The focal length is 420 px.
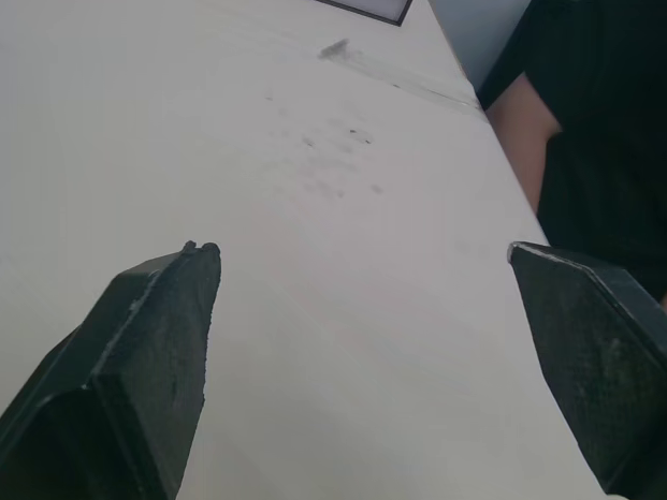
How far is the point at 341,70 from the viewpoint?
36.6 cm

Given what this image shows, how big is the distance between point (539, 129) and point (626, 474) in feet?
1.877

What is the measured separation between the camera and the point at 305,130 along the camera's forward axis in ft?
0.918

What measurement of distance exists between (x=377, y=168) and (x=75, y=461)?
0.804 ft

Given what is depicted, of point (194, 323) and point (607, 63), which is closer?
point (194, 323)

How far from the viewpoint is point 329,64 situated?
0.366 meters

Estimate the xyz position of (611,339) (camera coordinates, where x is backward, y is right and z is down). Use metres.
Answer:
(-0.065, 0.043, 0.014)

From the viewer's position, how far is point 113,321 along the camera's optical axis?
0.061 m

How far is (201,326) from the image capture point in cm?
8.6

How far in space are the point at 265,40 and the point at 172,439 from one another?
362mm

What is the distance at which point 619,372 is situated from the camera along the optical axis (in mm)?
63

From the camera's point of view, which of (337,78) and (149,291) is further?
(337,78)

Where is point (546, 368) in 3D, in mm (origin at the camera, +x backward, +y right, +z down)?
(-83, 42, 24)

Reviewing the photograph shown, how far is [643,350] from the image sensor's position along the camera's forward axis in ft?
0.193

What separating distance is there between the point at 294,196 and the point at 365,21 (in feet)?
1.163

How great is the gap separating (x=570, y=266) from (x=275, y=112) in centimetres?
24.3

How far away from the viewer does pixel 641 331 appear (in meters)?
0.060

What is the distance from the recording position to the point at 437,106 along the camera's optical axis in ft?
1.278

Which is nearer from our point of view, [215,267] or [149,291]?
[149,291]

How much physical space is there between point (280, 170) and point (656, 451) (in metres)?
0.208

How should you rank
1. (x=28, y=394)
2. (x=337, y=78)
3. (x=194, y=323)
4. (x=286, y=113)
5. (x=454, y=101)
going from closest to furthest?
1. (x=28, y=394)
2. (x=194, y=323)
3. (x=286, y=113)
4. (x=337, y=78)
5. (x=454, y=101)

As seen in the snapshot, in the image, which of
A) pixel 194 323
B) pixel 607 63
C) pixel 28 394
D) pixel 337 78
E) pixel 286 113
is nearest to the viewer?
pixel 28 394

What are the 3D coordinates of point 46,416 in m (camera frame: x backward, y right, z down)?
(-0.052, -0.036, 0.021)
